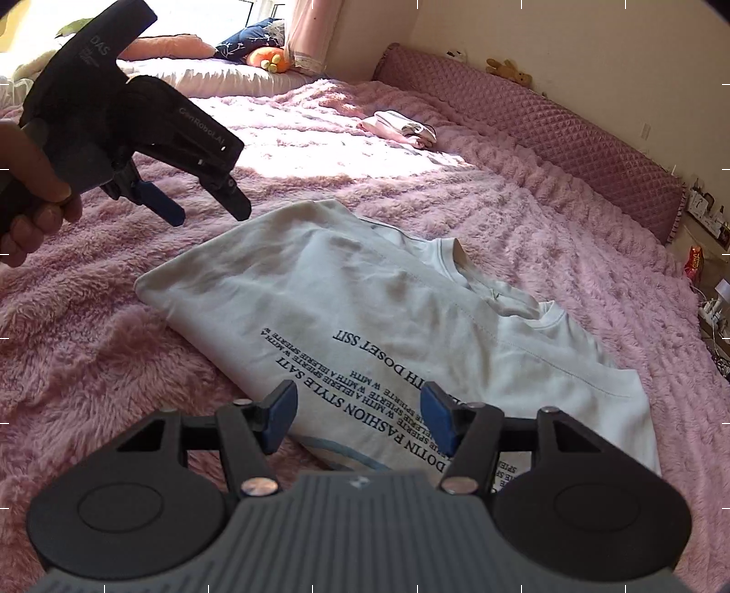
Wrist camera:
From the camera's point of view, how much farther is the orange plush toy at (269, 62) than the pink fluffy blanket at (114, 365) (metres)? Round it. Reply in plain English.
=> I'd say 1.04 metres.
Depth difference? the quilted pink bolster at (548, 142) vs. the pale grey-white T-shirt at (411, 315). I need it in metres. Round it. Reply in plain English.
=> By about 1.20 metres.
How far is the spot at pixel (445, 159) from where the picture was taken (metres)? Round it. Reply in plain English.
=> Somewhere near 1.19 metres.
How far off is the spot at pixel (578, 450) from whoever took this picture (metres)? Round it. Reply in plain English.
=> I'd say 0.07 metres.
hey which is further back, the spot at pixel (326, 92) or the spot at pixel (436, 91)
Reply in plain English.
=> The spot at pixel (436, 91) sits farther back.
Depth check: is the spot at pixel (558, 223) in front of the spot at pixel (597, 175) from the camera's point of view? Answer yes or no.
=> Yes
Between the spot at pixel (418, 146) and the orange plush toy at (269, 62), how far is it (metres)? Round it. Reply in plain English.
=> It's about 0.82 metres.
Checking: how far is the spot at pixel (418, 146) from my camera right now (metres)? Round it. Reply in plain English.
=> Roughly 1.16 metres.
